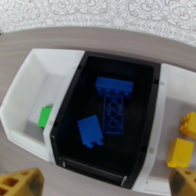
**how wide the black bin seen at (74, 105) is? Answer in a sentence.**
The black bin seen at (74, 105) has a width of 11.8 centimetres.

**What's the distance to the black bin seen at (74, 105) from the camera position? Answer in a sentence.**
Relative to the camera, the black bin seen at (74, 105) sits at a depth of 20.7 centimetres.

